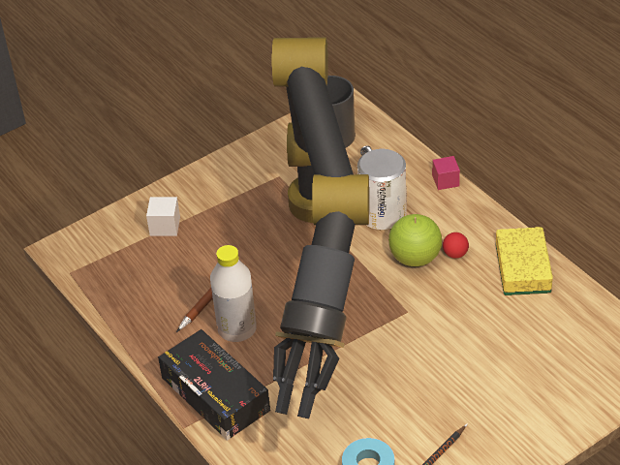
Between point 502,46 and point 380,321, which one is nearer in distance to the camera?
point 380,321

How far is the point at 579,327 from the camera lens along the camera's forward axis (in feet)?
6.99

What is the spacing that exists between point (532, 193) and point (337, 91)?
1342mm

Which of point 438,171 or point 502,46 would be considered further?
point 502,46

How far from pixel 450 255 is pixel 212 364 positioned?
1.366ft

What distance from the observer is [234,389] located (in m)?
2.02

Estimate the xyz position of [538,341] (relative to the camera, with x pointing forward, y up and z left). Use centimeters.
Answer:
(211.6, -15.6, -32.7)

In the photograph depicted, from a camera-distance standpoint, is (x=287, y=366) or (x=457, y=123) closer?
(x=287, y=366)

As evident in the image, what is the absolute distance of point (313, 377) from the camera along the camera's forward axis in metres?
1.89

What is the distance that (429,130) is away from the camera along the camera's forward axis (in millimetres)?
3862

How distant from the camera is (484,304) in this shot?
7.125 ft

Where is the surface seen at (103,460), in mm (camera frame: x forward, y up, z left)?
(3150, -487, 442)

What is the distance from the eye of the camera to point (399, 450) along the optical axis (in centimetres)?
199.0

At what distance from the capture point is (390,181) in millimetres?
2221

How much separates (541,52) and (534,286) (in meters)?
2.01

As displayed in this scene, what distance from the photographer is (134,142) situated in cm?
388.8

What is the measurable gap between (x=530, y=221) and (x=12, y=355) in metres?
1.28
